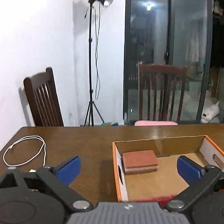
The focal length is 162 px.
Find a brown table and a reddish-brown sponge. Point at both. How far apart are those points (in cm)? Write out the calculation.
Brown table: at (91, 140), depth ≈ 60.7 cm
Reddish-brown sponge: at (139, 162), depth ≈ 45.4 cm
Offset across the image ≈ 18.2 cm
Depth offset = 60.7 - 45.4 = 15.3 cm
Straight-line distance = √(offset across the image² + depth offset²) = √(18.2² + 15.3²) = 23.8 cm
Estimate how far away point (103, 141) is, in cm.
60.5
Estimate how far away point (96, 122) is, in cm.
201.3
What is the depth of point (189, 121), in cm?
240.0
